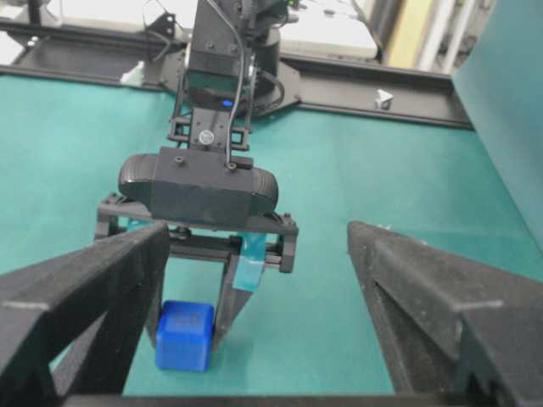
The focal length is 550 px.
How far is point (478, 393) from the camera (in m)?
0.080
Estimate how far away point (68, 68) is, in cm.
74.3
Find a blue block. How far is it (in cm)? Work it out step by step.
Location: (185, 326)
Endpoints: (181, 370), (187, 302)
Apparent size = sqrt((187 - 181)**2 + (370 - 302)**2) = 68 px
Real size ~ 5.2 cm
Depth = focal length * real size / apparent size = 550 * 5.2 / 68 = 42.1 cm
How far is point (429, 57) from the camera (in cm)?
181.3
